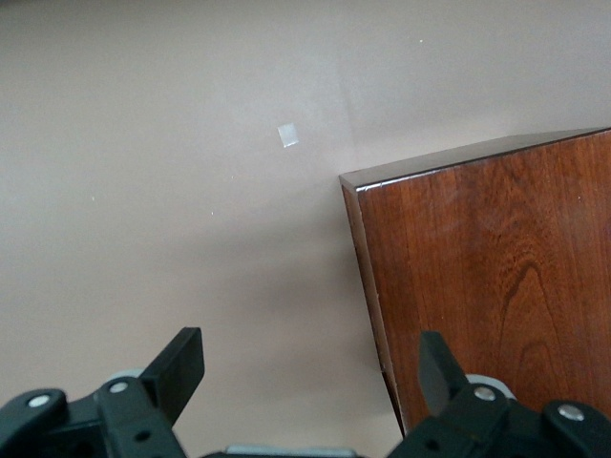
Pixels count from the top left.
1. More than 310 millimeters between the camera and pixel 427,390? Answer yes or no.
no
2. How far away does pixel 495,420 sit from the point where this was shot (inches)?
3.4
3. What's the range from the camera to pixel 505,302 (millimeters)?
377
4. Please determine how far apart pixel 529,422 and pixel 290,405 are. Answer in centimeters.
60.2
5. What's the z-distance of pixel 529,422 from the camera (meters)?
0.091
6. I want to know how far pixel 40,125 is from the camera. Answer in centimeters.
53.9
